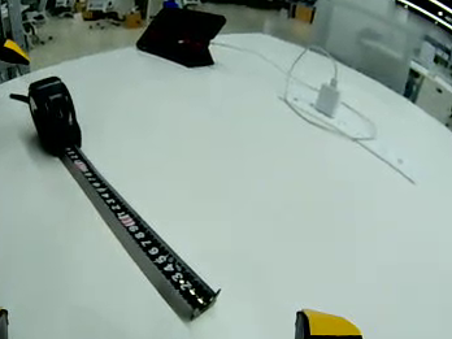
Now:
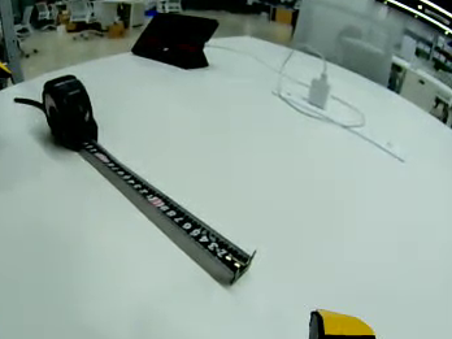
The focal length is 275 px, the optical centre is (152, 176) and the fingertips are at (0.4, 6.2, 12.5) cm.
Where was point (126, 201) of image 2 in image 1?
[99, 216]
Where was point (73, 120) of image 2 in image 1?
[55, 124]
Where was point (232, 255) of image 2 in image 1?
[196, 289]
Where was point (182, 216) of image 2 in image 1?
[150, 239]
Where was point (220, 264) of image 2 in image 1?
[181, 299]
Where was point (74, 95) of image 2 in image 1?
[55, 99]
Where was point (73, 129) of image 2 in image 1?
[55, 134]
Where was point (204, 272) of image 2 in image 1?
[167, 304]
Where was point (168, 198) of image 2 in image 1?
[139, 217]
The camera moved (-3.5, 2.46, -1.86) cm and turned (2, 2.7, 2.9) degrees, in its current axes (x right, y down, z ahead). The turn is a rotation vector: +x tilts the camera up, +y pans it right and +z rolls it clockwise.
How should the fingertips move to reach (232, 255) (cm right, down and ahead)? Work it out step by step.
Same point in image 1: (196, 289)
Lens distortion: small
Without the rotation = (196, 289) rotated by (-2, -2.7, -2.9) degrees = (189, 297)
Disparity in x = 189 − 232 = -43 px
Pixels from centre = 189 − 152 = 37 px
Depth = (focal length × move right − pixels from centre × move ahead) / disparity = (275 × (-3.5) − 37 × (-1.86)) / (-43) = (-962.5 − (-68.82)) / (-43) = -893.68 / (-43) = 20.8 cm
Right of the camera ≈ 6.4 cm
Down from the camera ≈ 6.3 cm
Offset = (right, down, depth) − fingertips = (6.4, 6.3, 20.8) − (0.4, 6.2, 12.5) = (6.0, 0.1, 8.3) cm
Between the fingers? no
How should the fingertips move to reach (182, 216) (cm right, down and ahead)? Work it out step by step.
Same point in image 1: (150, 239)
Lens distortion: small
Without the rotation = (150, 239) rotated by (-2, -2.7, -2.9) degrees = (140, 250)
Disparity in x = 140 − 182 = -42 px
Pixels from centre = 140 − 152 = -12 px
Depth = (focal length × move right − pixels from centre × move ahead) / disparity = (275 × (-3.5) − (-12) × (-1.86)) / (-42) = (-962.5 − 22.32) / (-42) = -984.82 / (-42) = 23.4 cm
Right of the camera = (x − centre x) × depth / focal length = (182 − 152) × 23.4 / 275 = 2.6 cm
Down from the camera = (y − centre y) × depth / focal length = (216 − 176) × 23.4 / 275 = 3.4 cm
Offset = (right, down, depth) − fingertips = (2.6, 3.4, 23.4) − (0.4, 6.2, 12.5) = (2.2, -2.8, 10.9) cm
Between the fingers? no
